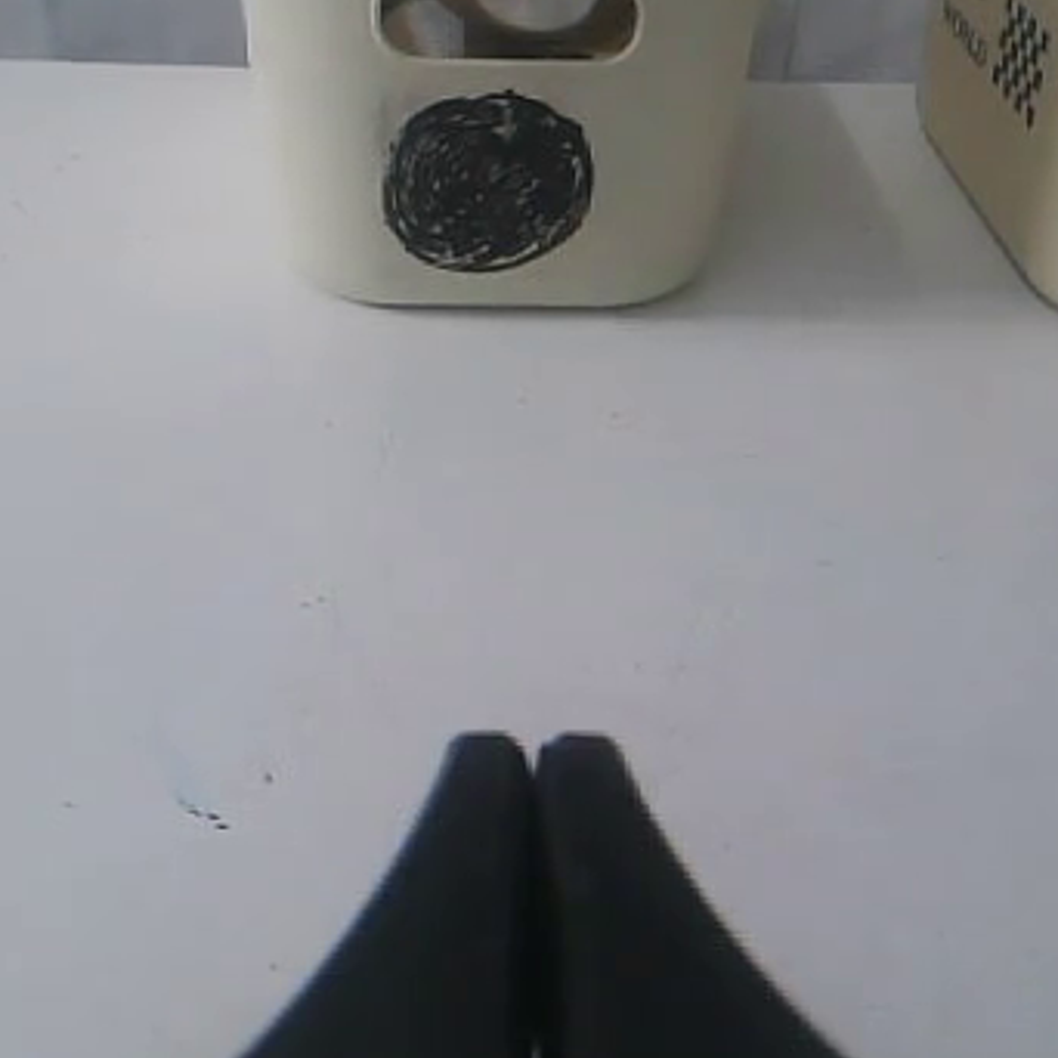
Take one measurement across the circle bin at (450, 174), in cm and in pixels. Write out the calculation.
Actual size ≈ 15.5 cm
Edges: (249, 35), (753, 35)
Size in pixels = 753 - 249 = 504 px
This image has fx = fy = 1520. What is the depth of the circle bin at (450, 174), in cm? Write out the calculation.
Distance from the camera = focal length × actual size / size in pixels = 1520 × 15.5 / 504 = 46.7 cm
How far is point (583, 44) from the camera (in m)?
0.464
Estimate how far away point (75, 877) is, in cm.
31.6
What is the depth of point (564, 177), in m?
0.480
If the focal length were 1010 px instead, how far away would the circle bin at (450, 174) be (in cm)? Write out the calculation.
Distance from the camera = focal length × actual size / size in pixels = 1010 × 15.5 / 504 = 31.1 cm
